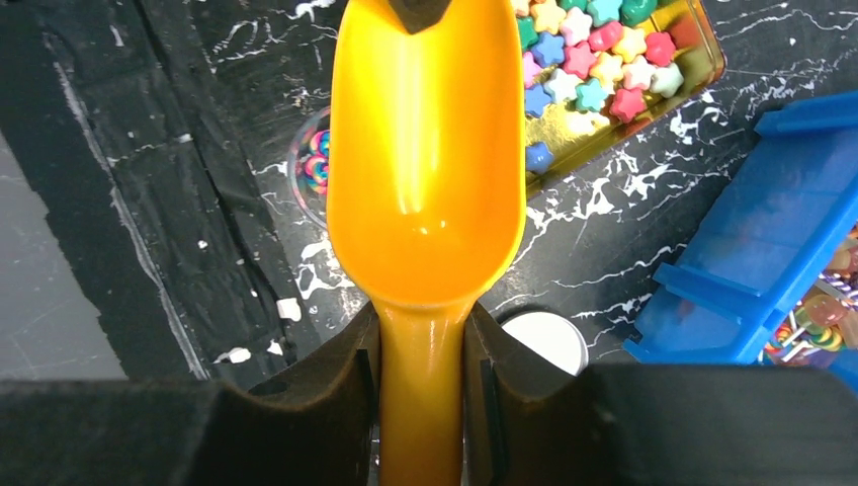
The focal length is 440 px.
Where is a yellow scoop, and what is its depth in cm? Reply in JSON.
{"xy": [427, 103], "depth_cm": 15.0}
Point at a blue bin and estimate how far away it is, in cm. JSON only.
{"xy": [781, 217], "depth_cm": 27.7}
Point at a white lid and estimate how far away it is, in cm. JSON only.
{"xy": [543, 331], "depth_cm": 35.2}
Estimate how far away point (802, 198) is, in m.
0.270
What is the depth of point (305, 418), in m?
0.045
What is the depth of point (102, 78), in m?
0.301
